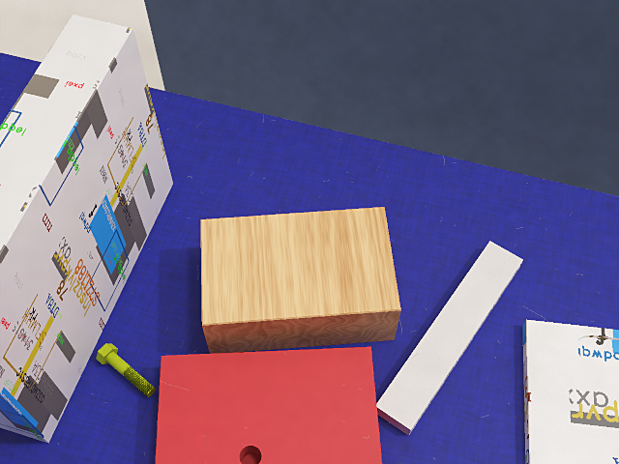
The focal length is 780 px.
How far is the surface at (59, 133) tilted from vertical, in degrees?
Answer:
90°.
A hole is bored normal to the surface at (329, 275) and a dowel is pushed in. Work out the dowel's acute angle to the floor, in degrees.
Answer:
90°.
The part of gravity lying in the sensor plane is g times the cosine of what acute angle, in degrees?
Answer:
59°.
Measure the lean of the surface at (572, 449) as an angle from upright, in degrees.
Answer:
90°.
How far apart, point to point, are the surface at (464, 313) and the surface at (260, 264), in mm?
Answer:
145mm.
